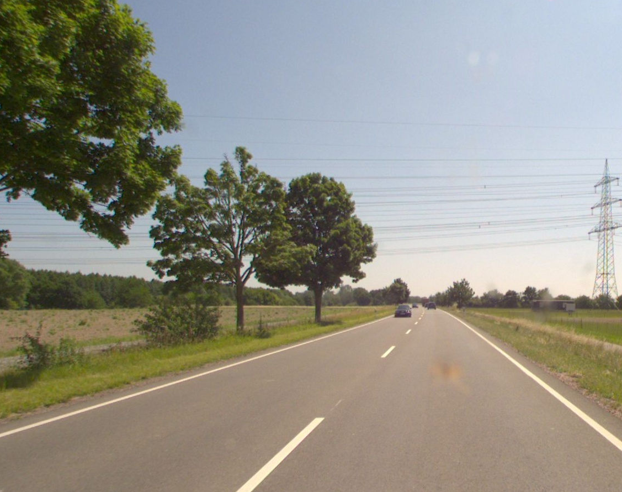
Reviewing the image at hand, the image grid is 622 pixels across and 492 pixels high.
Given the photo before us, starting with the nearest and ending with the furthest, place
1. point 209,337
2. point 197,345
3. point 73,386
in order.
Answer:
1. point 73,386
2. point 197,345
3. point 209,337

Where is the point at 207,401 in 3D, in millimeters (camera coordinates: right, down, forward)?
(-1530, 2424, 8807)

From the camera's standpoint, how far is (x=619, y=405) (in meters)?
6.94

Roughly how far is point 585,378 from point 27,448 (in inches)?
344

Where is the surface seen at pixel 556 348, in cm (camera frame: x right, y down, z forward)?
(816, 334, 1639)

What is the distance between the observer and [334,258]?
38097mm

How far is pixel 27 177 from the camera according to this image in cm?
1258

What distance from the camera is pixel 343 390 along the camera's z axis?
30.2 feet

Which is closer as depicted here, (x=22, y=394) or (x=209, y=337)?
(x=22, y=394)

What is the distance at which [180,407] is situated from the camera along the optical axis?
8501mm

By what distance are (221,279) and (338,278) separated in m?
12.7

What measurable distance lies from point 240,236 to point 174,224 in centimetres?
281

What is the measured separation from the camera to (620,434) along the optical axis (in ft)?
17.4

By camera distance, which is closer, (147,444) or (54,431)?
(147,444)

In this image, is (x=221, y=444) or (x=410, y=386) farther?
(x=410, y=386)

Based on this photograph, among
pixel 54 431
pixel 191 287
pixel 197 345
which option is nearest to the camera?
pixel 54 431

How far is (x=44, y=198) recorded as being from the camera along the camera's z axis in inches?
525

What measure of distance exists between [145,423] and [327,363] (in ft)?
23.0

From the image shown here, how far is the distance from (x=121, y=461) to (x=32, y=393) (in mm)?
5277

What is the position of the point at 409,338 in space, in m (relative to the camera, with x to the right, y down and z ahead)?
(4.21, 3.86, 22.09)

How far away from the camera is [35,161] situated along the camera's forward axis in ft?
40.5

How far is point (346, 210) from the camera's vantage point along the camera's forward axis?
41.6m

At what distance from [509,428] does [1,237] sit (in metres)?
13.0
